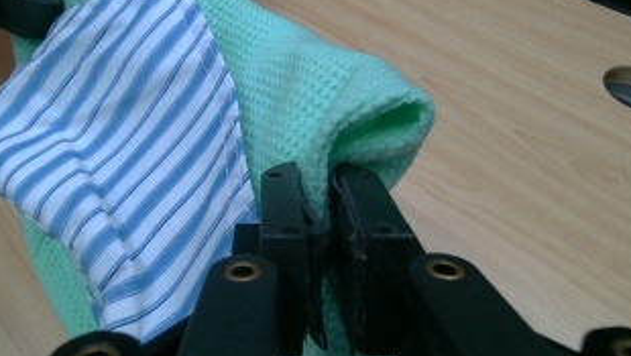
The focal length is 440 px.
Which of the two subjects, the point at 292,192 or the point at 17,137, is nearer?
the point at 292,192

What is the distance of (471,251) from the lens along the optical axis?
0.854ft

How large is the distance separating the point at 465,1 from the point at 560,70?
0.105 metres

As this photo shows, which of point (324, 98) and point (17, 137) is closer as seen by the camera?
point (324, 98)

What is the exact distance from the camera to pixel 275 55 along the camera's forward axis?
0.136 m

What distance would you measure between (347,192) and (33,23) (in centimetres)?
13.0

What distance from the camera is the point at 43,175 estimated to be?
0.421ft

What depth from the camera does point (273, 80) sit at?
13.1cm

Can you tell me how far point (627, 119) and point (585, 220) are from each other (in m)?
0.103

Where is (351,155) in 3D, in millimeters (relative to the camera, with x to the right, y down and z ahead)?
(9, -6, 111)

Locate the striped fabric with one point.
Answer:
(112, 129)

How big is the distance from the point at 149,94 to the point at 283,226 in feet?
0.287

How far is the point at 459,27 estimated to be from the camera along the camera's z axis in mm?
380

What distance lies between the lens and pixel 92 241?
115 millimetres

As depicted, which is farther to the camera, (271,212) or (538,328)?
(538,328)

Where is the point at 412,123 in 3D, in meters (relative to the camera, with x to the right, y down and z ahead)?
(0.024, -0.014, 0.113)

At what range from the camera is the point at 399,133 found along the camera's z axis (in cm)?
11.3

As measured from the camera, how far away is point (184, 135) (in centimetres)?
13.6
